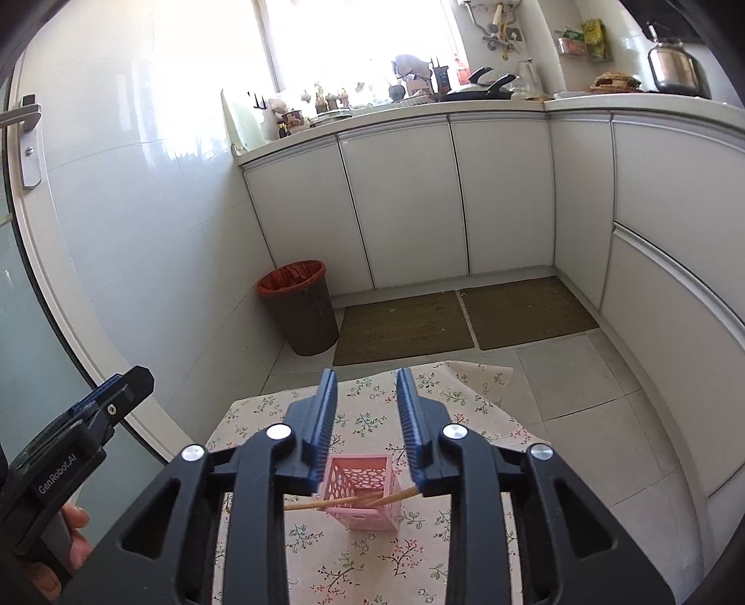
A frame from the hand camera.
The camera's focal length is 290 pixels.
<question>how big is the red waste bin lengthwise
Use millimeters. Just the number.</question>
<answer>366</answer>
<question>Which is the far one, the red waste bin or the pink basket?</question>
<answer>red waste bin</answer>
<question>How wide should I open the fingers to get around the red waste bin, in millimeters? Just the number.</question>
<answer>217</answer>
